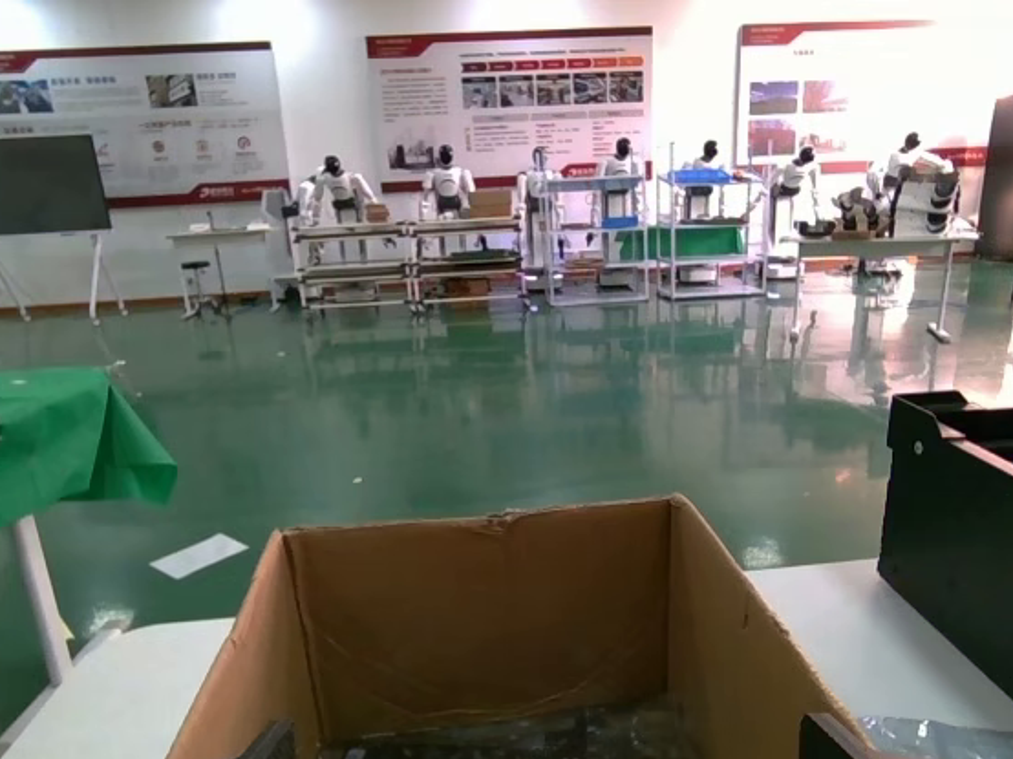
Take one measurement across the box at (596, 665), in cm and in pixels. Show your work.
Physical size ≈ 26.6 cm
Opposite edges: (239, 614), (835, 699)
Apparent size = √((835 − 239)² + (699 − 614)²) = 602 px
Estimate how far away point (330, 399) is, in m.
3.857
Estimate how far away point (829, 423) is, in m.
3.272
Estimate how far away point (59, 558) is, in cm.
230.2
